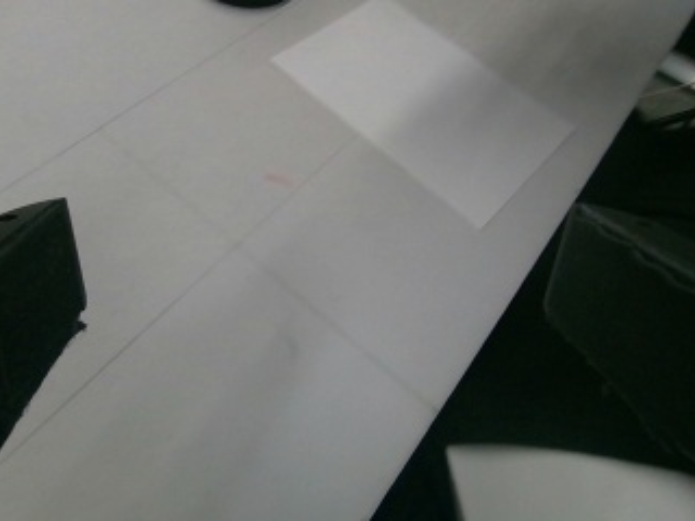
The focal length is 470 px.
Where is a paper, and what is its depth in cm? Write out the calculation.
Location: (470, 135)
Endpoints: (331, 25), (526, 178)
Size in pixels = sqrt((526 - 331)^2 + (178 - 25)^2) = 248 px
True size ≈ 14.5 cm
Depth = focal length * true size / size in pixels = 470 * 14.5 / 248 = 27.5 cm
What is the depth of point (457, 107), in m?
0.27
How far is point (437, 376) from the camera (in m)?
0.19
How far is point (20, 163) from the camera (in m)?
0.21
